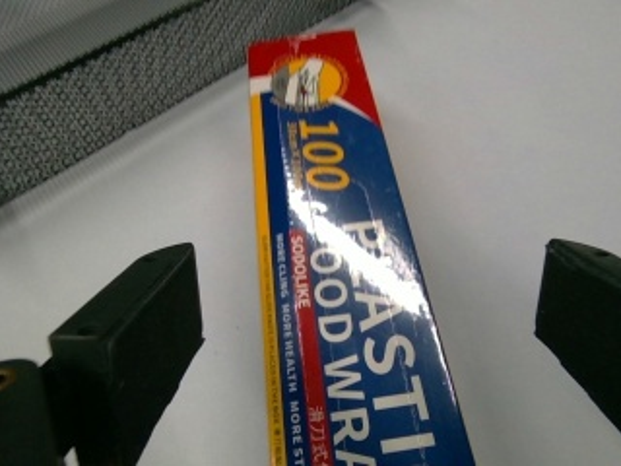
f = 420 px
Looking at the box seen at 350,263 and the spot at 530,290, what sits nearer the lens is the box seen at 350,263.
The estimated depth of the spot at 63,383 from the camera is 6.4 centimeters.
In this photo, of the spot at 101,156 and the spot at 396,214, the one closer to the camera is the spot at 396,214.
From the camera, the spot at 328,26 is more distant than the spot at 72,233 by 5.6 centimeters.
